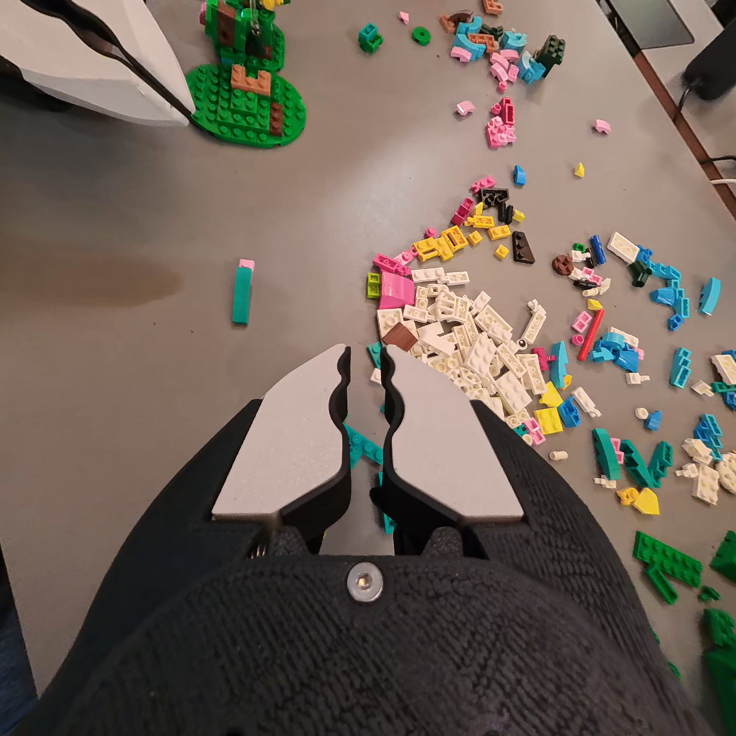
The real-world distance between the green brick build @ <247, 107> and the spot at pixel <295, 177> is approximately five centimetres.
The real-world distance between the spot at pixel <120, 485> and the spot at pixel <451, 684> is approximately eighteen centimetres.
The real-world distance between the spot at pixel <70, 267> and the spot at pixel <319, 180> is approximately sixteen centimetres.
The real-world distance between the spot at pixel <242, 444> and the spot at pixel <504, 515> is approximately six centimetres.
Comparing how far the spot at pixel <70, 267> and the green brick build @ <247, 107> are from the camera, the farther is the green brick build @ <247, 107>.
